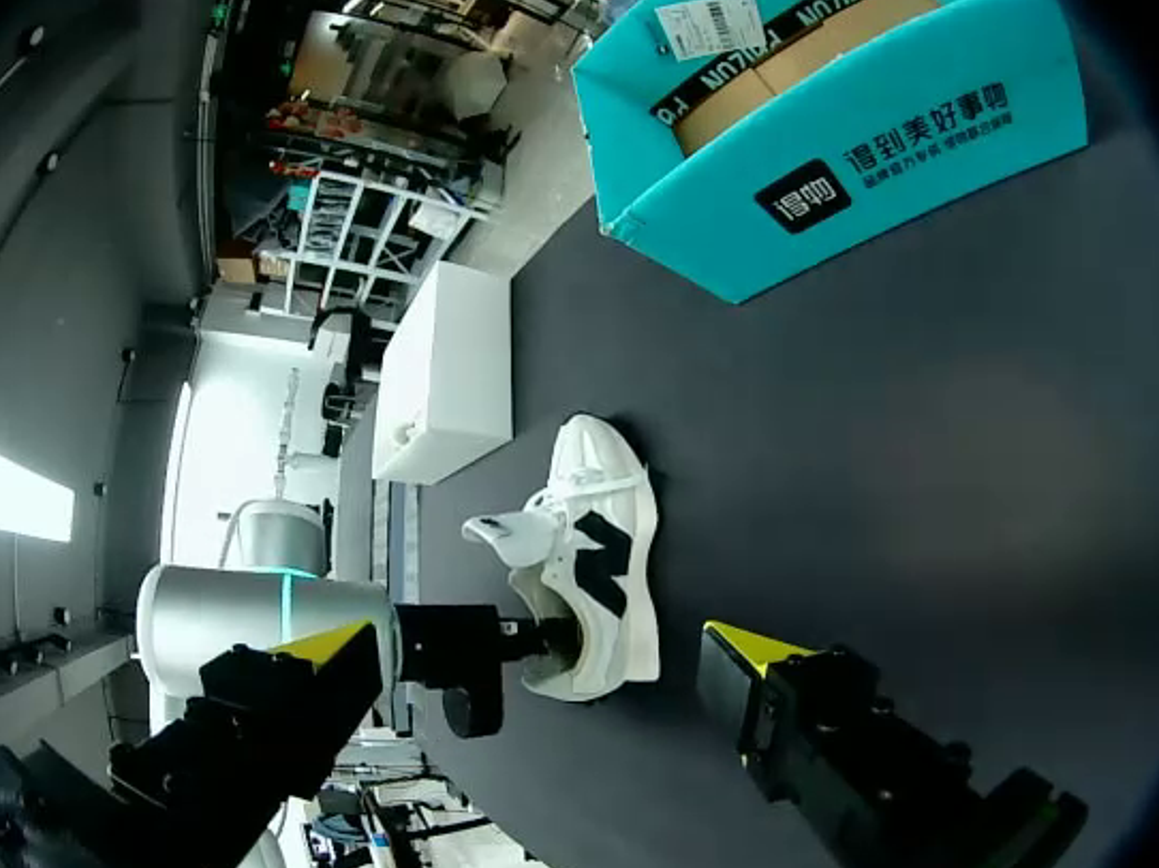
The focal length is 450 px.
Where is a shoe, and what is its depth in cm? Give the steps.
Position in the image: (578, 544)
Edge pixels: (515, 590), (655, 531)
Apparent span = √((655 - 515)² + (590 - 531)²) = 152 px
Actual span ≈ 14.5 cm
Depth = focal length × actual span / apparent span = 450 × 14.5 / 152 = 42.9 cm
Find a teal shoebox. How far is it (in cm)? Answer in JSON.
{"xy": [843, 184], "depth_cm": 19.9}
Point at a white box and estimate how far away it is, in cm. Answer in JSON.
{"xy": [445, 400], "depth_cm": 63.6}
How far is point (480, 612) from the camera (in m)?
0.333
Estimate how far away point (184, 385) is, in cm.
380.2
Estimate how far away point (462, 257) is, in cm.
350.6
